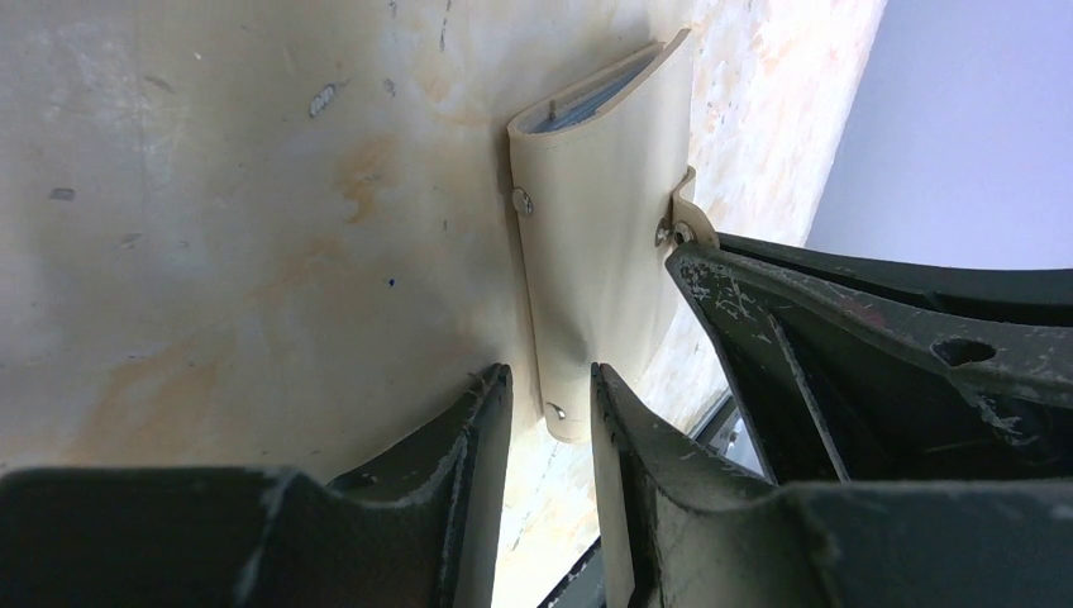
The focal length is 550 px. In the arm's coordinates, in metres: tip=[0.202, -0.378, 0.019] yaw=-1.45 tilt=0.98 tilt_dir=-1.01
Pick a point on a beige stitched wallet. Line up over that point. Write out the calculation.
Beige stitched wallet: at (601, 138)
Spot straight below the gripper: (512, 360)
Gap right in the image ≈ 0.010 m
Gap up in the image ≈ 0.062 m
Image right, in the arm's axes = (cos(yaw), sin(yaw)) = (cos(-1.45), sin(-1.45)) = (0.121, -0.993)
Image up, in the arm's axes = (-sin(yaw), cos(yaw)) = (0.993, 0.121)
Move = gap right × image right + gap up × image up = 0.010 × (0.121, -0.993) + 0.062 × (0.993, 0.121) = (0.063, -0.002) m
New position = tip + move = (0.202, -0.378) + (0.063, -0.002) = (0.265, -0.380) m
Length of the move = √(0.063² + (-0.002)²) = 0.063 m
Lined up already (within 0.02 m)? 0.063 ≥ 0.02, so no
